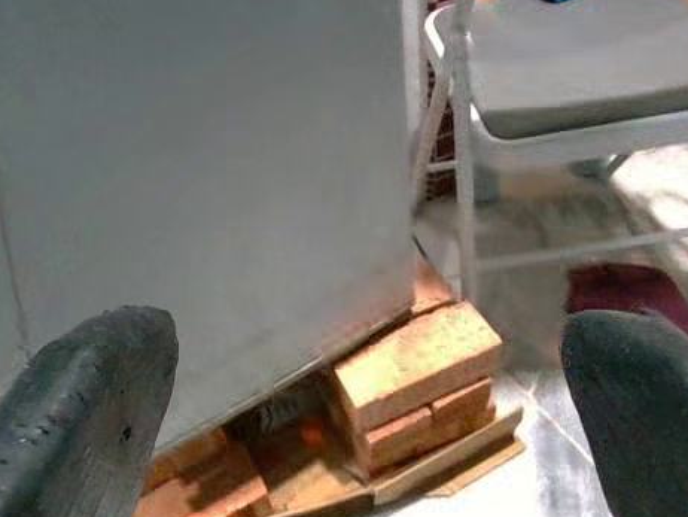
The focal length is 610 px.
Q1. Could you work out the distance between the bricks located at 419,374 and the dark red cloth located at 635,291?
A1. ~50.5 cm

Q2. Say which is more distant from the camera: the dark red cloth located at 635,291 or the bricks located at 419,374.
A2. the dark red cloth

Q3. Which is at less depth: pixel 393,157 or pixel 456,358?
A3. pixel 393,157

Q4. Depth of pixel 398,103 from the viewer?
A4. ~54.3 cm

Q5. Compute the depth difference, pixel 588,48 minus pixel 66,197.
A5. ~43.0 cm

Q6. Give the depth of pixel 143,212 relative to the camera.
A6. ~44.8 cm

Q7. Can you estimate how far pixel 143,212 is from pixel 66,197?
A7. ~5.8 cm

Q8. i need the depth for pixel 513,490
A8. ~79.5 cm

